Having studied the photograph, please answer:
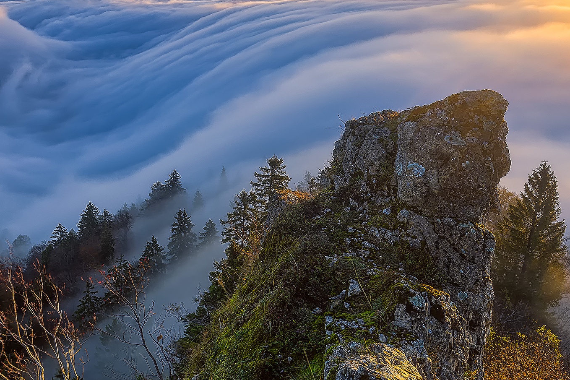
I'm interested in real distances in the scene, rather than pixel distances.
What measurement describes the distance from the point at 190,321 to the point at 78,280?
51.7 meters

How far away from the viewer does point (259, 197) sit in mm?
32937

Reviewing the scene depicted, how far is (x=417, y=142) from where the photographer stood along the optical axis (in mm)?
14263

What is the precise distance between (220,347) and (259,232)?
336 inches

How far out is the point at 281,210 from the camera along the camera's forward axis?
15.5 meters

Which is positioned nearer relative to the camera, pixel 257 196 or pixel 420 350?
pixel 420 350

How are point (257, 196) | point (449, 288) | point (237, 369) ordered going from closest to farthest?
point (237, 369)
point (449, 288)
point (257, 196)

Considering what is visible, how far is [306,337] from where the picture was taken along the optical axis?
10496mm

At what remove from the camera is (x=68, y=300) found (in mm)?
68895

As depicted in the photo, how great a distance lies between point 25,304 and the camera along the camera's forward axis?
13.3 meters

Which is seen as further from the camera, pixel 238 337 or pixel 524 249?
pixel 524 249

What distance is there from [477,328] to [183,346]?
17.4 meters

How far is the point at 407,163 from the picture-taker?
46.7 feet

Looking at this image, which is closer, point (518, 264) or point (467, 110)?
point (467, 110)

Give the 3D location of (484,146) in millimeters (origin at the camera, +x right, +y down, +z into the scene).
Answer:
(5959, -1360, 14185)

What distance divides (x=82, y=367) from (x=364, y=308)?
2005 inches

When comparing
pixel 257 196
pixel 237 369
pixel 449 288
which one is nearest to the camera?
pixel 237 369

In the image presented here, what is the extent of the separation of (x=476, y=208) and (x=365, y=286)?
4.74 m

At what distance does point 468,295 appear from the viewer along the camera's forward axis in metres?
12.9

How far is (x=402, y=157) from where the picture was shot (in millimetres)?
14456

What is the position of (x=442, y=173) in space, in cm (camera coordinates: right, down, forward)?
(460, -51, 1387)

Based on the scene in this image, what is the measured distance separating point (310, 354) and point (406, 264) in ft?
13.3

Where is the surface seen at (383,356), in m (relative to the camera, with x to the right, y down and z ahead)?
(1.80, 3.10, 8.92)
